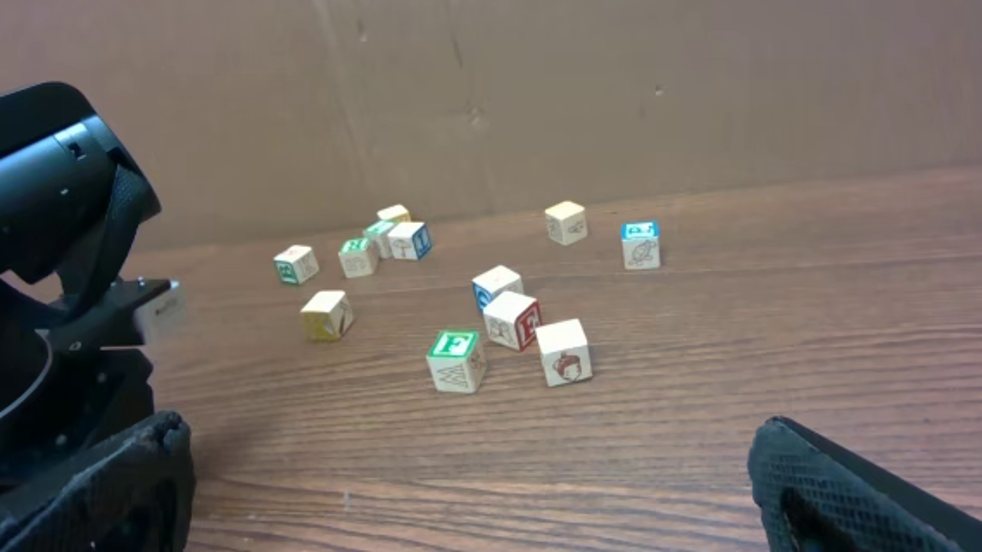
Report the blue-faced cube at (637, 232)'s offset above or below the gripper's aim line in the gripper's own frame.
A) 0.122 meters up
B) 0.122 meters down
B
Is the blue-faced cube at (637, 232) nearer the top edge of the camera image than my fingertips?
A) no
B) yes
B
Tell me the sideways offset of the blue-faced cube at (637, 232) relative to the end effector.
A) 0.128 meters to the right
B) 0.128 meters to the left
A
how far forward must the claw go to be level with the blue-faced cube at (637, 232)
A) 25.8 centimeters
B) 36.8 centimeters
B
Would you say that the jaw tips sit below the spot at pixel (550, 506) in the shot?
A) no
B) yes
A
